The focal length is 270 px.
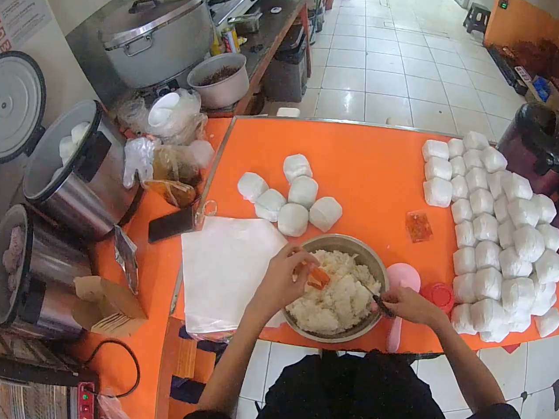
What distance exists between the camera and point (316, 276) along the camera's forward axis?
0.483 meters

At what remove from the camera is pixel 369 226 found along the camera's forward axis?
673 millimetres

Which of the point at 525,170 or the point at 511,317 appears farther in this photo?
the point at 525,170

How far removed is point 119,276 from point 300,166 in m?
0.624

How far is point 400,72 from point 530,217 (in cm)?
224.6

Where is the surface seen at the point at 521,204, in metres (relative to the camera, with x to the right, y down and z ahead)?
(0.551, -0.010, 0.438)

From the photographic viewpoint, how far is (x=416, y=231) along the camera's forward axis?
2.052ft

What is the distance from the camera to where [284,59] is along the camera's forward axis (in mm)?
1704

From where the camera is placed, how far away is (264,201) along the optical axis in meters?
0.692

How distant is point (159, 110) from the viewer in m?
0.735

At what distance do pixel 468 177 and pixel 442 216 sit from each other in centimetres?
13.8

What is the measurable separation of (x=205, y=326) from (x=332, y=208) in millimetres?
424

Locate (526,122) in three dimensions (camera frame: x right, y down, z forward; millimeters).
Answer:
(681, -249, 487)

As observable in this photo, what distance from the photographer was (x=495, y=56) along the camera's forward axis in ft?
6.953

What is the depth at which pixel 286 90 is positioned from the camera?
194.3 centimetres

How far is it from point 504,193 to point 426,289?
12.38 inches

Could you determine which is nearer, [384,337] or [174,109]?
[384,337]

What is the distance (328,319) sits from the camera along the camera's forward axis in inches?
19.68

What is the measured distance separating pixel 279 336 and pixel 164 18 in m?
1.071

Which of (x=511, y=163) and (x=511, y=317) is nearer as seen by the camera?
(x=511, y=317)

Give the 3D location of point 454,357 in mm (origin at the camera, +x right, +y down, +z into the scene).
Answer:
(278, 253, 327)
